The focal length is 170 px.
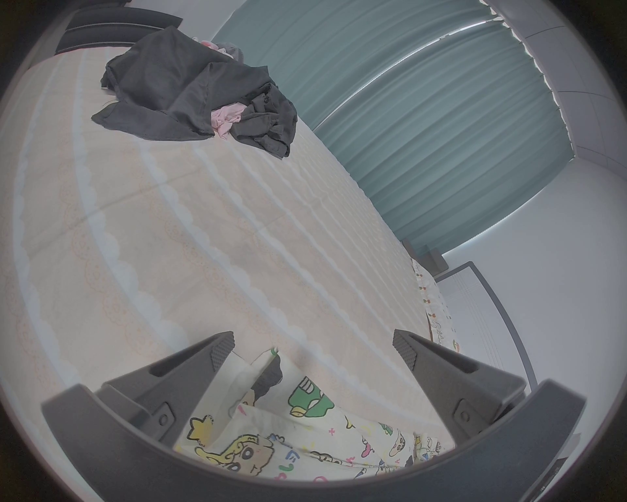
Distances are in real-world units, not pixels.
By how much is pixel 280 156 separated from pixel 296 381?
0.422m

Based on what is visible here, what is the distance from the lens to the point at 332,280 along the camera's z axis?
0.273m

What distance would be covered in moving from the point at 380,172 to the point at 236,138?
1.290 metres

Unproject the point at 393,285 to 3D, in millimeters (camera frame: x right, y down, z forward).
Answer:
(271, 113, 525)

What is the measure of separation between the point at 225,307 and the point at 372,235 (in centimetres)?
59.8

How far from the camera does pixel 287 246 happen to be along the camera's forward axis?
0.233 meters

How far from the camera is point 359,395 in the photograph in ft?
0.592

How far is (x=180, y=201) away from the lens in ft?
0.467

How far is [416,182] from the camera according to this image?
3.996ft

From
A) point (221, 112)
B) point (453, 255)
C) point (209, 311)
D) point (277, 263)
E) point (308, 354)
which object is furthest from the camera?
point (453, 255)

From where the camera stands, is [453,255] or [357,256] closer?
[357,256]

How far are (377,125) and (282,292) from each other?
4.788ft

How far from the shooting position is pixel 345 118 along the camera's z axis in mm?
1111

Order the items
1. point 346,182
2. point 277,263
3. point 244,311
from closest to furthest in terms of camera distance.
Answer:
1. point 244,311
2. point 277,263
3. point 346,182

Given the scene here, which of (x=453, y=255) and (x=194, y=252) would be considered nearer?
(x=194, y=252)

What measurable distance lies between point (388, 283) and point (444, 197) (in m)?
1.286

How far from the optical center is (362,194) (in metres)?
1.030

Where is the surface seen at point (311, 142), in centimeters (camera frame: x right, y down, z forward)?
(-0.5, -53.9, 75.5)

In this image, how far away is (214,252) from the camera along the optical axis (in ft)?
0.486

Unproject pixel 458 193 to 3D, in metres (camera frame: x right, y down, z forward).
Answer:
(1.267, -0.502, 1.142)

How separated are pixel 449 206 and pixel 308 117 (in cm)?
143.5

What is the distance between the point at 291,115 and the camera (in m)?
0.362
